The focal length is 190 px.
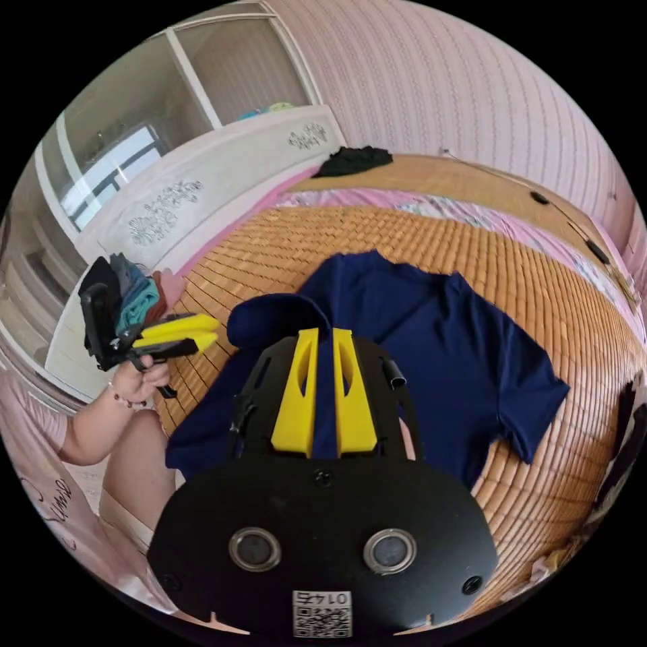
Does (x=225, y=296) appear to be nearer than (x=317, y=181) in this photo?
Yes

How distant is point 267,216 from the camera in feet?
2.752

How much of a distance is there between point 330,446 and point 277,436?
0.225m

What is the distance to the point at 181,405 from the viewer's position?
35.8 centimetres

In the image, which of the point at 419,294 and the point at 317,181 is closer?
the point at 419,294

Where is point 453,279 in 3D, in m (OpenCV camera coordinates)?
(0.259, -0.100, 0.319)

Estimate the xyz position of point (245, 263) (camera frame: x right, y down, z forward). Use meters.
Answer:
(-0.278, -0.235, 0.612)

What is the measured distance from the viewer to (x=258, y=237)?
2.322 ft

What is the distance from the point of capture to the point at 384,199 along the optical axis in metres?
0.633

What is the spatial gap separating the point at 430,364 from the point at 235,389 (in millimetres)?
357

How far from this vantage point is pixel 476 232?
1.344ft

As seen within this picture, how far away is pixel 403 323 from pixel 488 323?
0.545ft

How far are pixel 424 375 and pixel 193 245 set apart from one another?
47.82 inches

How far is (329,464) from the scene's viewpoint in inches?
1.86

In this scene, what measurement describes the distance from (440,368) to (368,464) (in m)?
0.285

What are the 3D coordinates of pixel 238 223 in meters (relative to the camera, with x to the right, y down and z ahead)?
(-0.487, -0.605, 0.916)

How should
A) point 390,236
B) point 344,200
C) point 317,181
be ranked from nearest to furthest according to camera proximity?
1. point 390,236
2. point 344,200
3. point 317,181

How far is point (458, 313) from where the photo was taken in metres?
0.299

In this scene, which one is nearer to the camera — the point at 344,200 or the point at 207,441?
the point at 207,441

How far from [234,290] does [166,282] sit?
36.7 centimetres

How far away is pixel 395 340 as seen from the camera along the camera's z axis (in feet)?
1.027

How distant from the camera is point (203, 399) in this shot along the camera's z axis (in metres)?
0.348

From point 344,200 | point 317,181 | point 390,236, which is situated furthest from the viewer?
point 317,181
